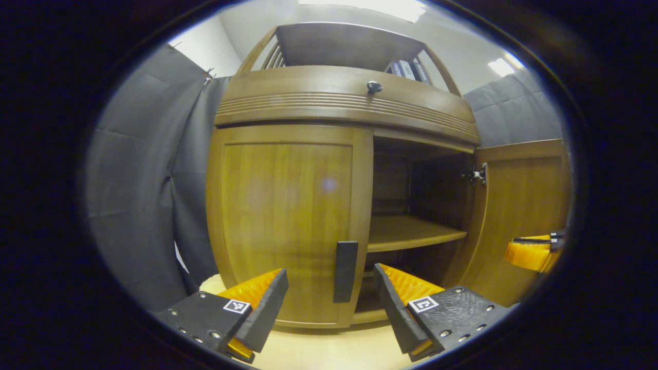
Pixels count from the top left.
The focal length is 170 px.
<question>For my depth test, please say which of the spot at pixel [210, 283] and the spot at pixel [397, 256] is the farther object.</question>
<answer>Probably the spot at pixel [397, 256].</answer>
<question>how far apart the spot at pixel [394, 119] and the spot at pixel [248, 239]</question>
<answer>About 34.0 cm, straight-line.</answer>
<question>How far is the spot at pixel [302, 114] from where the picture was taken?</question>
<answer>Roughly 23.7 cm from the viewpoint.</answer>
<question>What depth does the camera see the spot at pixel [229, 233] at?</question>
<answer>I'd estimate 22.9 cm.</answer>
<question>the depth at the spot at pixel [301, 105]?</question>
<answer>It's roughly 23.8 cm from the lens.</answer>
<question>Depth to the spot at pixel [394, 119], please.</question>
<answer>It's about 25.2 cm away.</answer>
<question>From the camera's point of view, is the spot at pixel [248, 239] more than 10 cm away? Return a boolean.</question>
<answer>true</answer>
